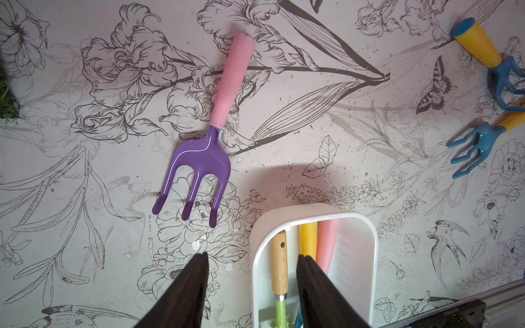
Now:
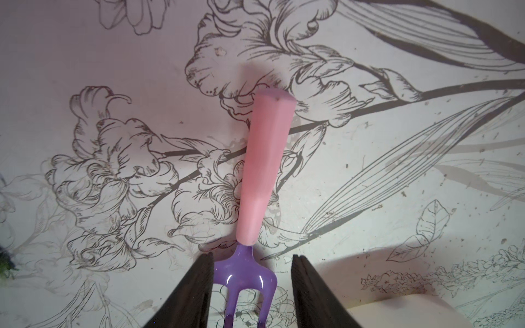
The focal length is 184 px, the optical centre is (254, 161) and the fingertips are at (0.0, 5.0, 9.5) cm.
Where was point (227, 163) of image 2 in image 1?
[211, 77]
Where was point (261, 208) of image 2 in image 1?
[229, 105]
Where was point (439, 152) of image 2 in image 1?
[328, 104]
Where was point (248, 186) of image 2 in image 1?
[223, 88]
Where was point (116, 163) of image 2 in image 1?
[138, 56]
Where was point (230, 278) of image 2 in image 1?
[198, 160]
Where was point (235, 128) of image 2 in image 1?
[219, 56]
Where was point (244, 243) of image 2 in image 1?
[214, 125]
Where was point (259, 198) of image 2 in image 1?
[229, 96]
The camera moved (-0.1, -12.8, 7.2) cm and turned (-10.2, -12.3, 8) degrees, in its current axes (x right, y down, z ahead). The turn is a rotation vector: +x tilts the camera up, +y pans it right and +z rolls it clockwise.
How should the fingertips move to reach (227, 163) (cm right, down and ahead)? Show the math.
In image 1: (211, 77)
Lens distortion: small, but non-square pixels can throw off triangulation
Depth by eye ≈ 13.4 cm
Right of the camera = (x - centre x) × depth / focal length = (227 - 254) × 13.4 / 184 = -2.0 cm
Down from the camera = (y - centre y) × depth / focal length = (163 - 161) × 13.4 / 184 = 0.1 cm
From the fingertips = (right, down, depth) - fingertips = (-2.0, 0.1, 13.4) - (0.0, 5.0, 9.5) = (-2.0, -4.9, 3.9) cm
Between the fingers? no
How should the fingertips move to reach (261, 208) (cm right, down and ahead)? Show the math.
In image 1: (229, 105)
Lens distortion: small
Without the rotation = (229, 105) rotated by (10.2, 12.3, -8) degrees = (258, 69)
Shift in y = 69 - 208 = -139 px
Pixels from centre = 69 - 161 = -92 px
Depth = (focal length × move down - pixels from centre × move ahead) / shift = (184 × (-12.8) - (-92) × 7.2) / (-139) = (-2355.2 - (-662.4)) / (-139) = -1692.8 / (-139) = 12.2 cm
Right of the camera ≈ 0.5 cm
Down from the camera ≈ 2.9 cm
From the fingertips = (right, down, depth) - fingertips = (0.5, 2.9, 12.2) - (0.0, 5.0, 9.5) = (0.5, -2.1, 2.7) cm
Between the fingers? no
